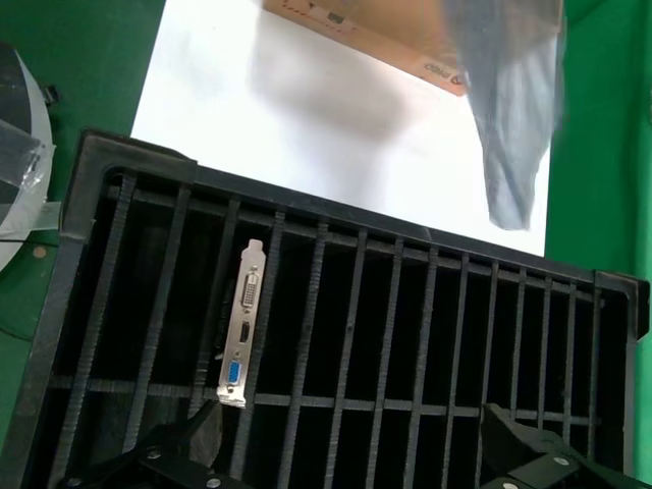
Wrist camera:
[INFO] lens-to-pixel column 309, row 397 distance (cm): 34
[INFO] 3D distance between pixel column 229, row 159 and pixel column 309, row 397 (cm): 28
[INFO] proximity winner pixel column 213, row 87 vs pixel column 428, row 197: pixel column 213, row 87
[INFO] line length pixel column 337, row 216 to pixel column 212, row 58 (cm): 27
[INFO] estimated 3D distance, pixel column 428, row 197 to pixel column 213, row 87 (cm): 31
